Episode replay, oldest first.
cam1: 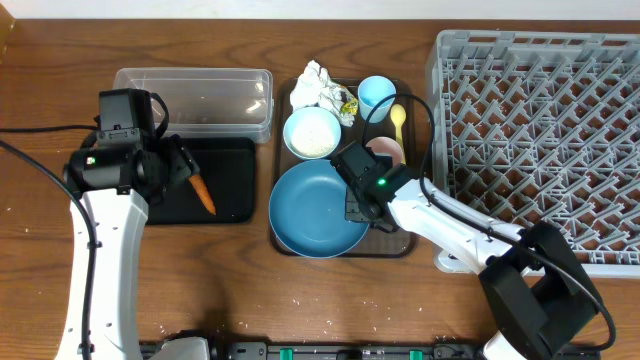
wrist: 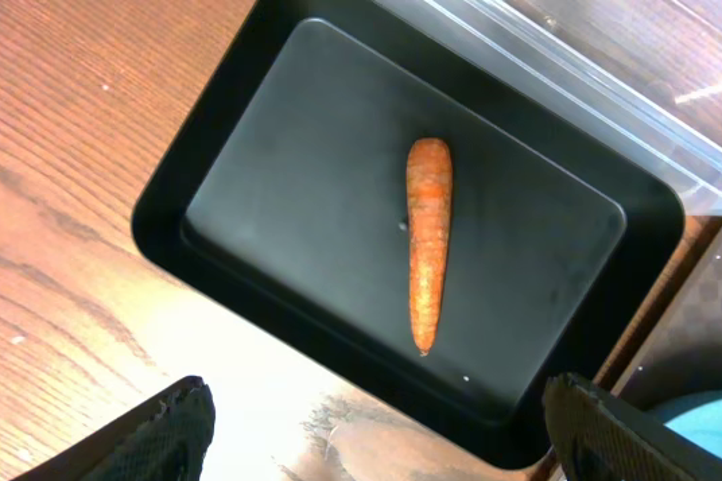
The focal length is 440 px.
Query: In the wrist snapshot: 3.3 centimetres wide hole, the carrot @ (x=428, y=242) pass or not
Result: Yes.
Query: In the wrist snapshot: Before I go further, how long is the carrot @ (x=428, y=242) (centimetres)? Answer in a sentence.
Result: My estimate is 12.9 centimetres.
